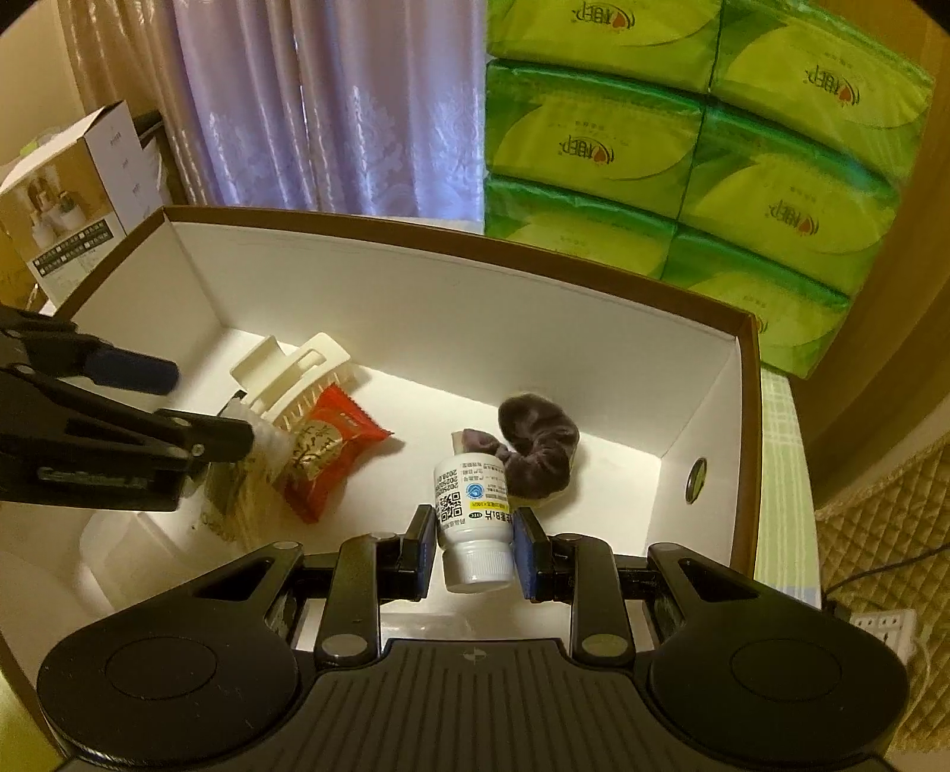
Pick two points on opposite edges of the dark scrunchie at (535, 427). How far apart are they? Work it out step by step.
Real span: about 4.9 cm
Edges: (498, 414), (567, 484)
Span in the image = sqrt((567 - 498)^2 + (484 - 414)^2) = 98 px
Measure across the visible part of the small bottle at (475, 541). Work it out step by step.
Real span: about 4.1 cm
Edges: (469, 453), (480, 592)
Span in the image = sqrt((480 - 469)^2 + (592 - 453)^2) = 139 px
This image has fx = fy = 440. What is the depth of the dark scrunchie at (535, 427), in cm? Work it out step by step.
Depth = focal length * real span / span in the image = 440 * 4.9 / 98 = 22.0 cm
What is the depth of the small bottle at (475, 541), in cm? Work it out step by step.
Depth = focal length * real span / span in the image = 440 * 4.1 / 139 = 13.0 cm
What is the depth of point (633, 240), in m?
0.253
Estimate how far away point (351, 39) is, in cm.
79.4
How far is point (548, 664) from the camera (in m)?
0.053
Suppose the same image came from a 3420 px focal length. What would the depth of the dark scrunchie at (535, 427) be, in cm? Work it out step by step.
Depth = focal length * real span / span in the image = 3420 * 4.9 / 98 = 171.0 cm
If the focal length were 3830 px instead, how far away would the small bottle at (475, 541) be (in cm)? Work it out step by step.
Depth = focal length * real span / span in the image = 3830 * 4.1 / 139 = 113.0 cm
